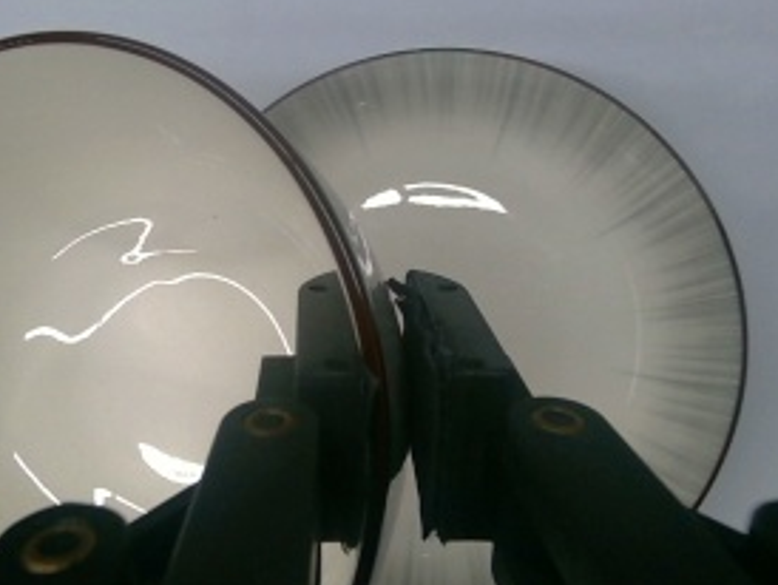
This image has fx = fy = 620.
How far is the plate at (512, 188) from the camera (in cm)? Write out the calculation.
True size: about 15.8 cm
Edges: (354, 62), (741, 383)
Size in pixels = sqrt((741 - 354)^2 + (383 - 62)^2) = 503 px
Distance = focal length * true size / size in pixels = 620 * 15.8 / 503 = 19.5 cm
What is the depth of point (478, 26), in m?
0.227
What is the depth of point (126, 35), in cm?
26.6
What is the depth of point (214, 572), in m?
0.050
